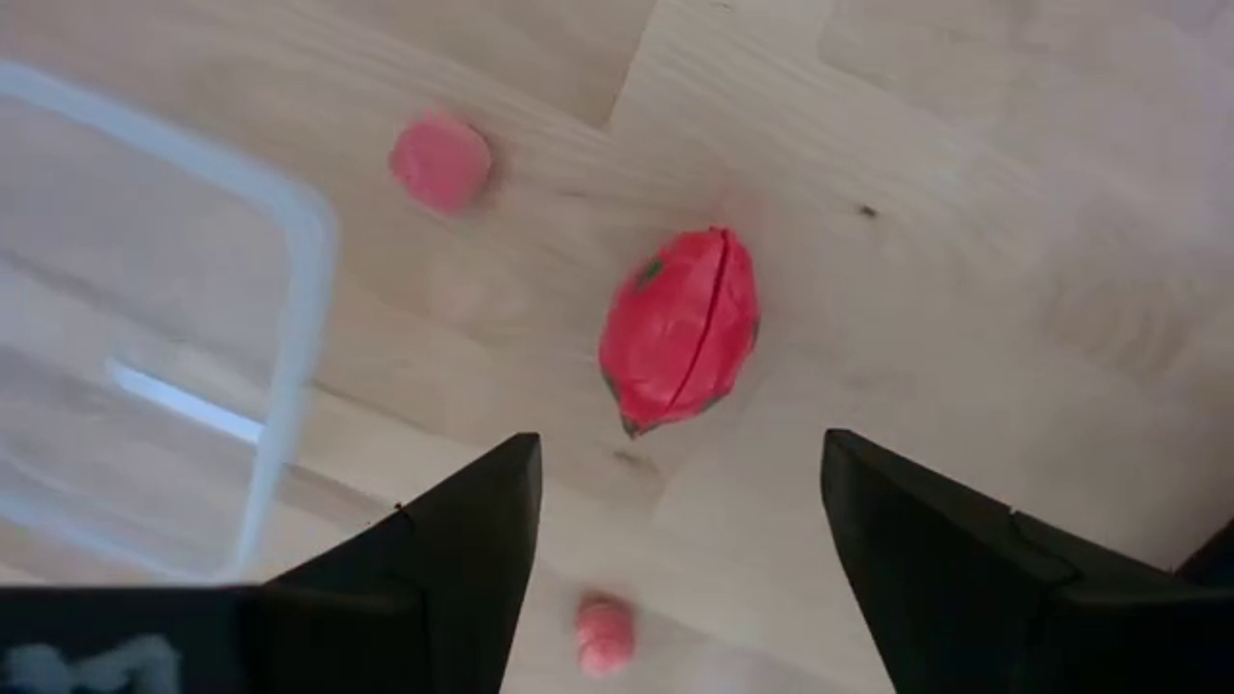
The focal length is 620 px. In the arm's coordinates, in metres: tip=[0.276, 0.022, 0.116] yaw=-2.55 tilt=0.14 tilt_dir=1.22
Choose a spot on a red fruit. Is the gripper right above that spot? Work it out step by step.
Red fruit: at (683, 315)
Going straight down, the gripper lands at: (689, 289)
Error right in the image ≈ -0.001 m
Error up in the image ≈ -0.007 m
Image right, in the arm's axes = (cos(yaw), sin(yaw)) = (cos(-2.55), sin(-2.55)) = (-0.830, -0.558)
Image up, in the arm's axes = (-sin(yaw), cos(yaw)) = (0.558, -0.830)
Move = error right · image right + error up · image up = -0.001 · (-0.830, -0.558) + (-0.007) · (0.558, -0.830) = (-0.003, 0.006) m
Target = tip + move = (0.276, 0.022) + (-0.003, 0.006) = (0.273, 0.028) m
Length of the move = √((-0.003)² + 0.006²) = 0.007 m
Lined up (within 0.02 m)? 0.007 < 0.02, so yes
